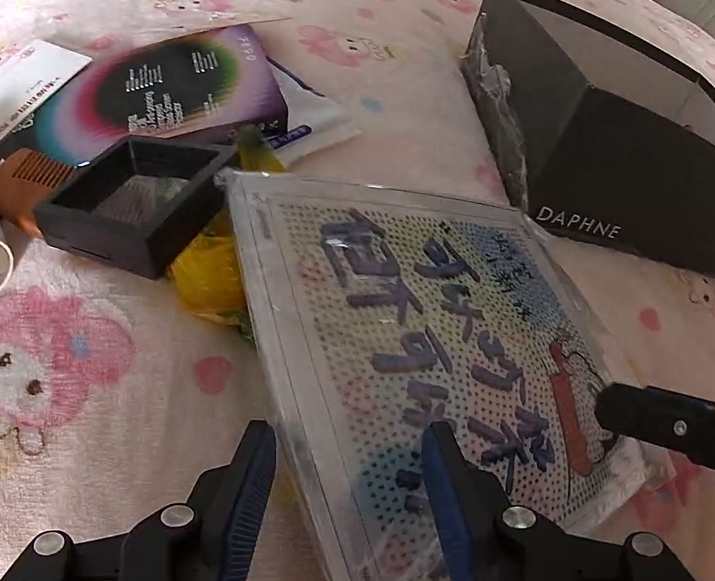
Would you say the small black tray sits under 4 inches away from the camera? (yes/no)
No
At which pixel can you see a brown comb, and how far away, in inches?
(25, 187), 6 inches
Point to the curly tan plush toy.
Not in this picture
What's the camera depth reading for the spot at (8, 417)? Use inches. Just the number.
5
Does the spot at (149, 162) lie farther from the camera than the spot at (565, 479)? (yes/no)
Yes
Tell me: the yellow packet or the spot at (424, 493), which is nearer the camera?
spot at (424, 493)
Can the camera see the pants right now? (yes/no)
No
